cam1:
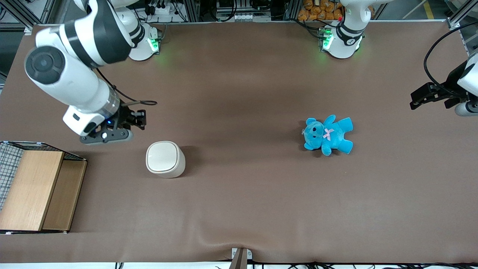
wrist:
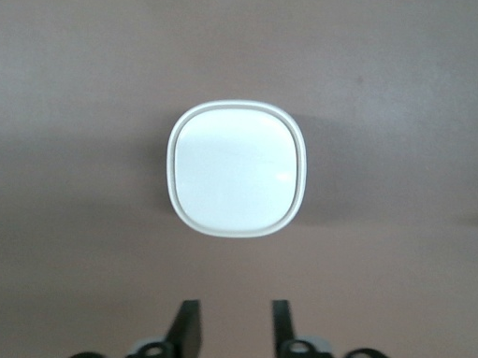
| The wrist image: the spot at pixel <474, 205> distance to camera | 18 in |
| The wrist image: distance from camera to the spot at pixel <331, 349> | 20 in |
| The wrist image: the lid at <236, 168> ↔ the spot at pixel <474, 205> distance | 13 in |
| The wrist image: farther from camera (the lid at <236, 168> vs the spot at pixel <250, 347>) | the spot at pixel <250, 347> |
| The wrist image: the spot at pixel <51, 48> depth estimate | 19 in |
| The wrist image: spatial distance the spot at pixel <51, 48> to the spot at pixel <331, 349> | 22 in |
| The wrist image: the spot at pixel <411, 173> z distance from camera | 18 in |
